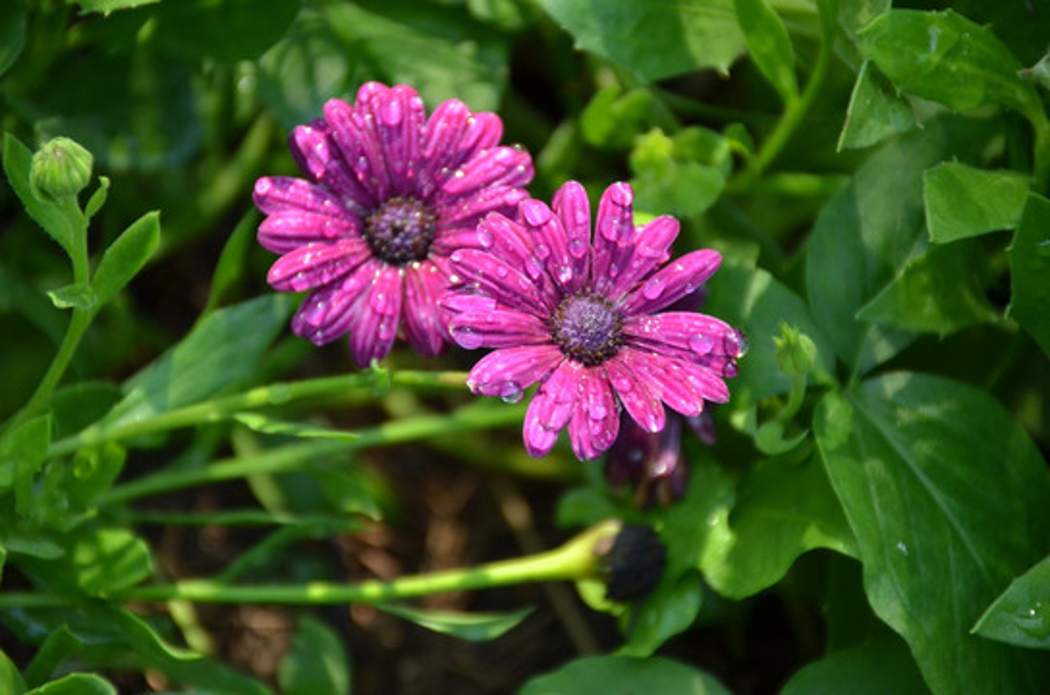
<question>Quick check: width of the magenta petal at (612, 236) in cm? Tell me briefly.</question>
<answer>Roughly 0.6 cm.</answer>
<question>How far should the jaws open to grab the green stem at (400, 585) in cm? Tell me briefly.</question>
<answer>Around 0.3 cm, I'd say.</answer>
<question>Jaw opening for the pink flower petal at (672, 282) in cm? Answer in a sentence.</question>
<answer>That'd be about 0.6 cm.</answer>
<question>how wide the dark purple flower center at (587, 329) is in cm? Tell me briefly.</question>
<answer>Close to 1.2 cm.</answer>
